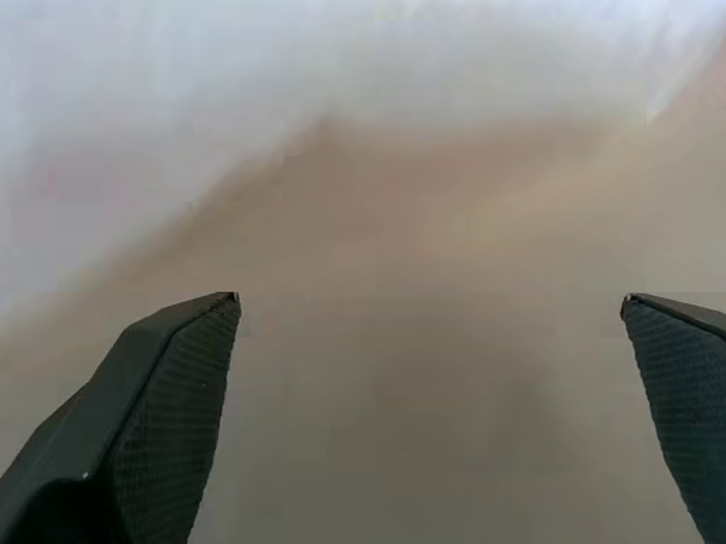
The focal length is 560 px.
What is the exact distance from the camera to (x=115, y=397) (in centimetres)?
6.4

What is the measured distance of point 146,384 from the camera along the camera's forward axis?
0.215 ft

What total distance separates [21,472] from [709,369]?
0.278 feet

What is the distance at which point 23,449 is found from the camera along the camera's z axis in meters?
0.062

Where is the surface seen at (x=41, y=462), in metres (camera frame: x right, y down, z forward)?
(-0.033, 0.020, 0.058)

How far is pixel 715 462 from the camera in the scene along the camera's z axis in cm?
7.3

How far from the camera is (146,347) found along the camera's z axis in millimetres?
72

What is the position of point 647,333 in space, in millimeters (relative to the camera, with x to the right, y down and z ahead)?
(48, 10, 93)

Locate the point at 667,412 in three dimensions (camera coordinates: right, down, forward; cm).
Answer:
(4.8, 2.2, 8.6)

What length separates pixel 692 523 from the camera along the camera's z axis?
78 mm

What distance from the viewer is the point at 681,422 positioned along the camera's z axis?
8.2 cm

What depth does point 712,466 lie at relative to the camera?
7.3cm

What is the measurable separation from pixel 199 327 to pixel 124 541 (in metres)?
0.032

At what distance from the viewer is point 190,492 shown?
0.248 feet
